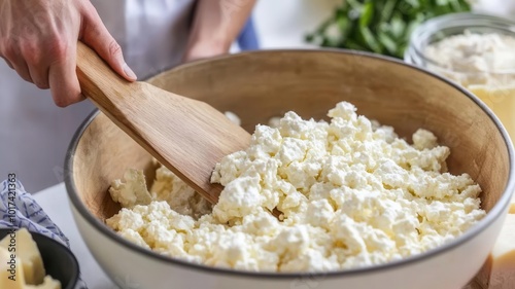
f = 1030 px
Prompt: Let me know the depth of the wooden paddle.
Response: Approx. 94.7 cm

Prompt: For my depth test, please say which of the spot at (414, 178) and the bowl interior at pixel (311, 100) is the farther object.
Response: The bowl interior at pixel (311, 100)

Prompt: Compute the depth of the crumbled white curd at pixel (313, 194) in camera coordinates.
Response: Approx. 89.5 cm

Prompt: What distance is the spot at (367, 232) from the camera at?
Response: Approx. 82.2 cm

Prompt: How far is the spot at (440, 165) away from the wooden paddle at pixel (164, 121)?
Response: Approx. 26.7 cm

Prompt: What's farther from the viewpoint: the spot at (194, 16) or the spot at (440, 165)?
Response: The spot at (194, 16)

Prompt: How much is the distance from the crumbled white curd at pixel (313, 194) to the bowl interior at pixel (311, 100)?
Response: Approx. 21.8 cm

